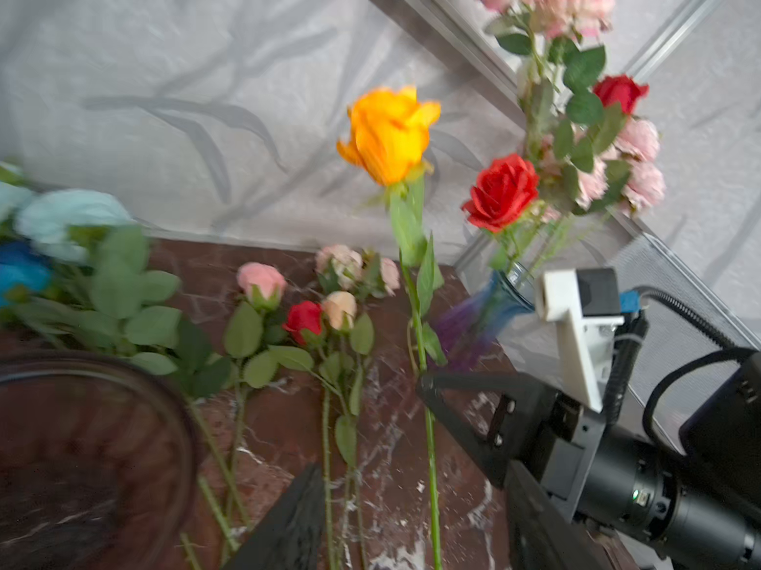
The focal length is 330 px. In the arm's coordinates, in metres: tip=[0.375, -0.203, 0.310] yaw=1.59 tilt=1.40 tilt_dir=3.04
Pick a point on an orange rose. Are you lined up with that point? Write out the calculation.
Orange rose: pixel (387, 138)
Going straight down, the gripper lands: below the image
Offset right in the image ≈ -0.030 m
Offset up in the image ≈ 0.207 m
Image right, in the arm's axes = (cos(yaw), sin(yaw)) = (cos(1.59), sin(1.59)) = (-0.019, 1.000)
Image up, in the arm's axes = (-sin(yaw), cos(yaw)) = (-1.000, -0.019)
Move = offset right · image right + offset up · image up = -0.030 · (-0.019, 1.000) + 0.207 · (-1.000, -0.019) = (-0.206, -0.034) m
Goal = tip + move = (0.375, -0.203) + (-0.206, -0.034) = (0.169, -0.237) m
Distance to move = √((-0.206)² + (-0.034)²) = 0.209 m
Lined up (within 0.02 m)? 0.209 ≥ 0.02, so no
